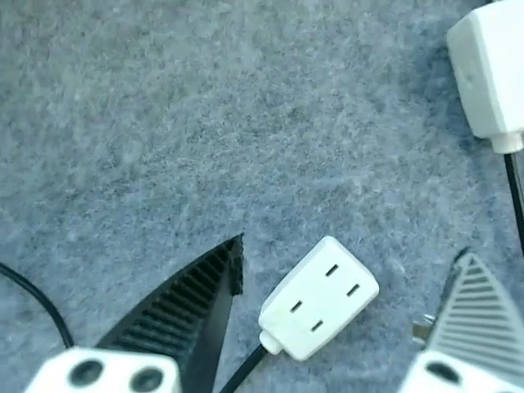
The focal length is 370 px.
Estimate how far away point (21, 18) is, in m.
0.182
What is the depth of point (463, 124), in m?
0.155
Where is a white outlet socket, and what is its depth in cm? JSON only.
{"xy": [319, 299], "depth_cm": 16.0}
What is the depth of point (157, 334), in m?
0.086
